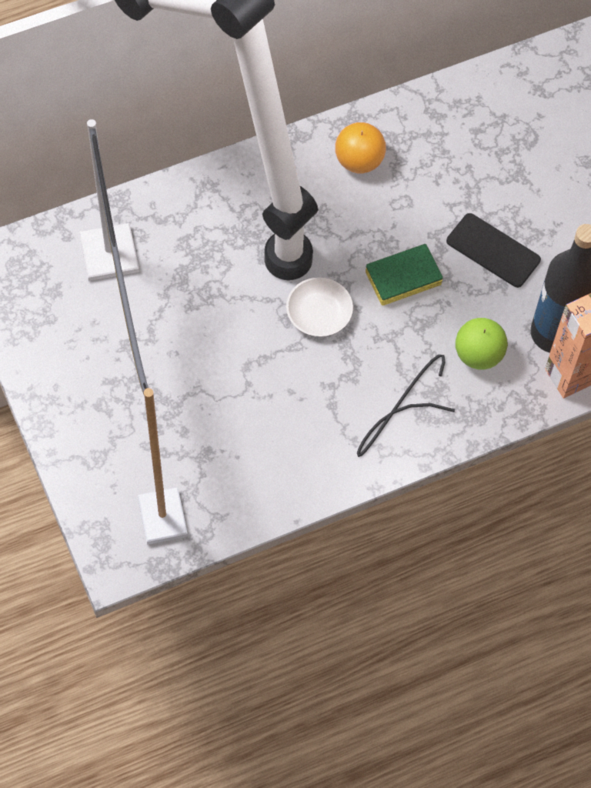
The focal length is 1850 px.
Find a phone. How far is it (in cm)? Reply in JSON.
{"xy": [493, 250], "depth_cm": 291.1}
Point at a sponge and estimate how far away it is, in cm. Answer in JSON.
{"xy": [403, 274], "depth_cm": 287.1}
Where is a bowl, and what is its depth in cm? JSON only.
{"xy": [319, 306], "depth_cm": 286.6}
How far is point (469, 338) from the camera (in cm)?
277.6
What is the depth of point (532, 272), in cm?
290.1
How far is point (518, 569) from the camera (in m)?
3.607
